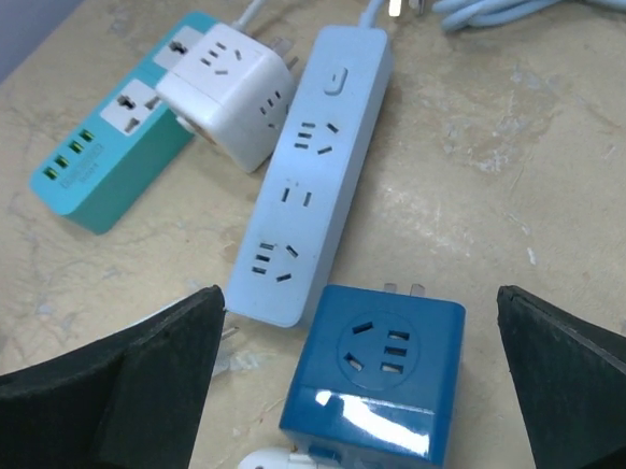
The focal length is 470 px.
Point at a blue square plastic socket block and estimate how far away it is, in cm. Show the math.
Position in the image: (372, 393)
Edges: (296, 370), (454, 392)
Size in pixels = √((454 - 296)² + (392 - 370)²) = 160 px
Physical size ≈ 5.8 cm
Depth = focal length · physical size / size in pixels = 470 · 5.8 / 160 = 17.0 cm
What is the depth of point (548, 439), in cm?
10.9
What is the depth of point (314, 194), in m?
0.240
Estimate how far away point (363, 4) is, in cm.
33.1
